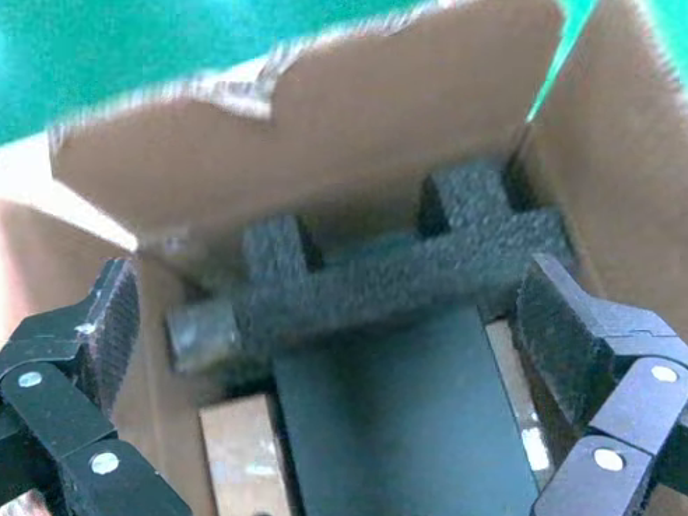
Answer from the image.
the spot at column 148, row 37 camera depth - 45.4 cm
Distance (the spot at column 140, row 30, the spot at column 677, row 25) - 38.2 cm
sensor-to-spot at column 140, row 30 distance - 45.5 cm
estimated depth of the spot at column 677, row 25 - 42.2 cm
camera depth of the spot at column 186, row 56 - 44.9 cm
